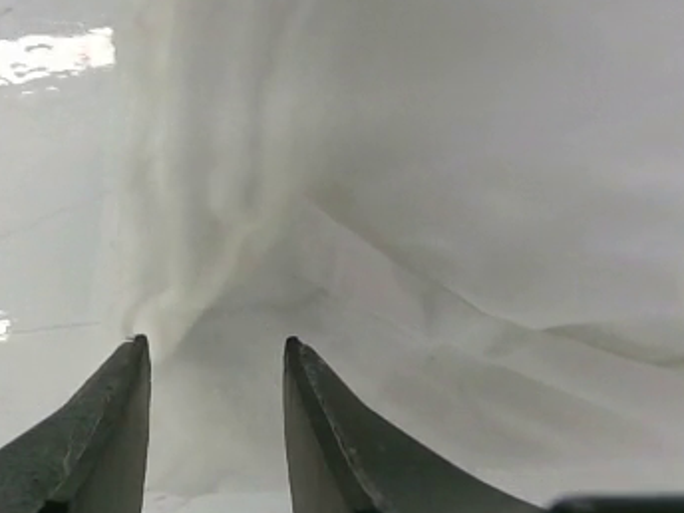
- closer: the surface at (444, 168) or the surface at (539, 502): The surface at (444, 168).
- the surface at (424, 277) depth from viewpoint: 19 cm.
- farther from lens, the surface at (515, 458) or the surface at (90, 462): The surface at (515, 458).
